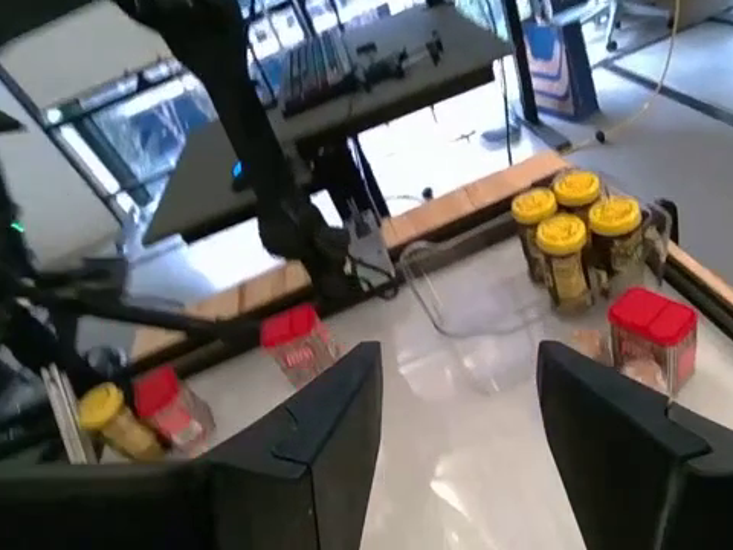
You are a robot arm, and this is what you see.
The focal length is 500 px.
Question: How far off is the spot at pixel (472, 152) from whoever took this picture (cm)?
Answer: 267.4 cm

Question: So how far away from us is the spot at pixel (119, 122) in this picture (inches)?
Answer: 130.4 in

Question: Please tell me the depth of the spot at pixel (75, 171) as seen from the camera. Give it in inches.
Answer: 129.7 in

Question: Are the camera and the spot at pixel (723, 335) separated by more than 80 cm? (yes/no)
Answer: No

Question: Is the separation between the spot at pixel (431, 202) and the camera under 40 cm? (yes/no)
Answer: No

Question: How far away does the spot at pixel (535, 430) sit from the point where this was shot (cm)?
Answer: 45.9 cm

